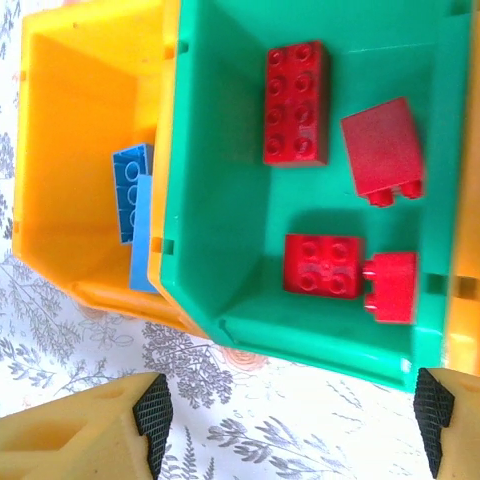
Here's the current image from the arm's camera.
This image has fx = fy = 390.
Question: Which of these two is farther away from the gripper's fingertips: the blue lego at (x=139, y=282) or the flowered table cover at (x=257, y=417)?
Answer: flowered table cover

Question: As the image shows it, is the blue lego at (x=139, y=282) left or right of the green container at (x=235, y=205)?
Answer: left

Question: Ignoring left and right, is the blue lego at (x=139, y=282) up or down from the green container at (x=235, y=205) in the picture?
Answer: down

